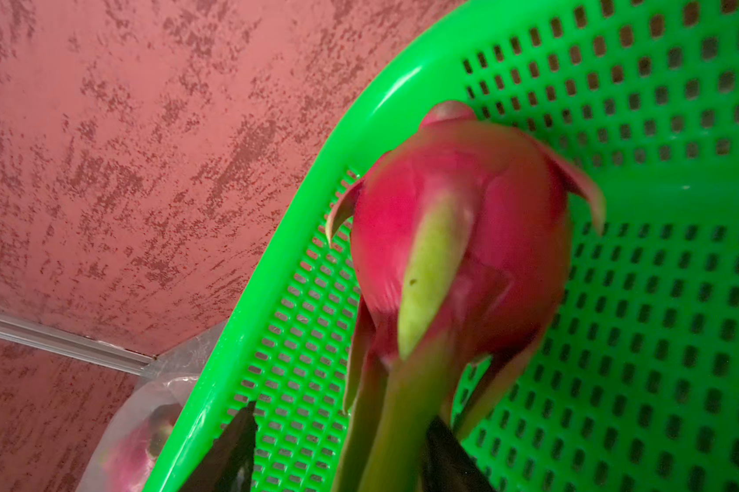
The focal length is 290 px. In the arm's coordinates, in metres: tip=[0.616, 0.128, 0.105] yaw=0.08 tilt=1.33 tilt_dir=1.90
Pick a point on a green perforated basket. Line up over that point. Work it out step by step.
Green perforated basket: at (622, 436)
Where the gripper would land: (463, 467)
Offset right in the image ~ 0.061 m
Offset up in the image ~ 0.001 m
Image right, in the arm's axes = (cos(yaw), sin(yaw)) = (cos(0.08), sin(0.08)) = (0.997, 0.080)
Image up, in the arm's axes = (-sin(yaw), cos(yaw)) = (-0.080, 0.997)
Move = offset right * image right + offset up * image up = 0.061 * (0.997, 0.080) + 0.001 * (-0.080, 0.997) = (0.061, 0.006) m
Target = tip + move = (0.616, 0.128) + (0.061, 0.006) = (0.677, 0.134) m
Length of the move = sqrt(0.061**2 + 0.006**2) = 0.061 m
Already lined up (within 0.02 m)? 0.061 >= 0.02, so no
